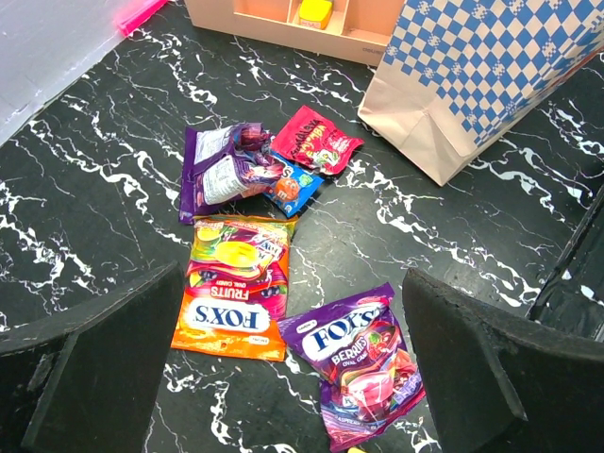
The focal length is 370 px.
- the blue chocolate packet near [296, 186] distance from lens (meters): 0.473
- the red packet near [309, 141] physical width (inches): 4.0
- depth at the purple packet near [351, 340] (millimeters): 390
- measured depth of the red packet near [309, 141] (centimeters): 50.4
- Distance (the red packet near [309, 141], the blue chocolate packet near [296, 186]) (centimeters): 7.4
